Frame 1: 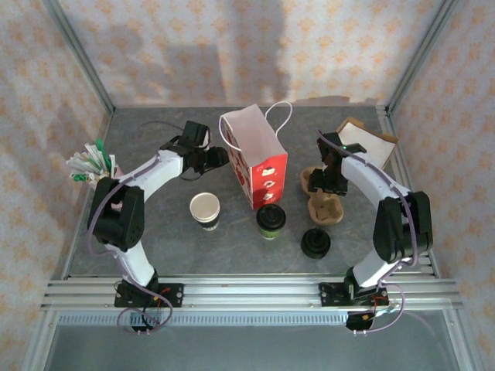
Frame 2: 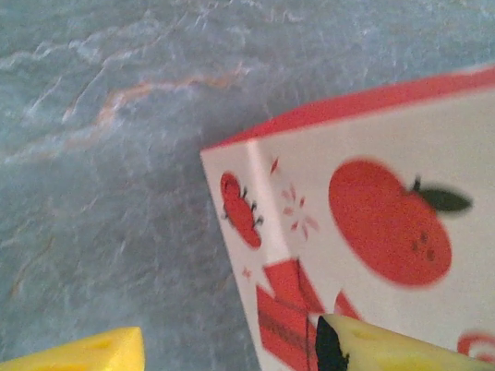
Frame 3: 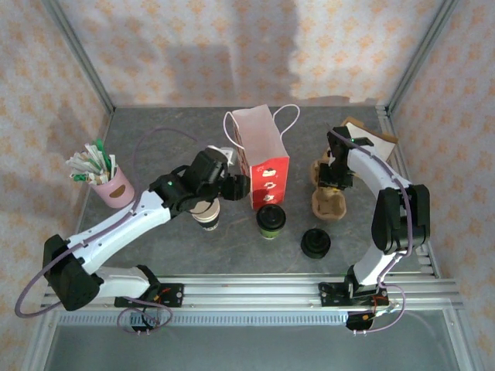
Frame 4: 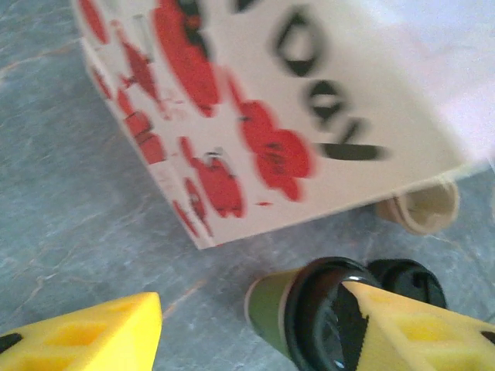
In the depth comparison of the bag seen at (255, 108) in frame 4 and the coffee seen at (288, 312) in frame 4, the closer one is the bag.
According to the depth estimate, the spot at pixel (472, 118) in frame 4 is 6.0 cm from the camera.
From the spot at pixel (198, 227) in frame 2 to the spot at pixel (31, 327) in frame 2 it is 8.9 cm.
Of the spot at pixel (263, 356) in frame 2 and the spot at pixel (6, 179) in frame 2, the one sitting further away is the spot at pixel (263, 356) in frame 2.
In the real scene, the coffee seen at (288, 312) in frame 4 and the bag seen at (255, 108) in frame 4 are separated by 14.9 cm, point to point.
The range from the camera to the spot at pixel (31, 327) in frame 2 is 14.7 cm.
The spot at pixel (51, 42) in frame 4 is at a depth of 29.6 cm.
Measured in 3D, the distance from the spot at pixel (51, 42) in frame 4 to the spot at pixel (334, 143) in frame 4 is 32.7 cm.
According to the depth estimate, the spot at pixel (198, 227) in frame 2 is 18.9 cm from the camera.
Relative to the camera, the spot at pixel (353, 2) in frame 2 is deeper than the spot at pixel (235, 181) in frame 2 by 8.7 cm.
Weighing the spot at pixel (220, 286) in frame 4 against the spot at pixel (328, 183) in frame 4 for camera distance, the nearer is the spot at pixel (328, 183) in frame 4.
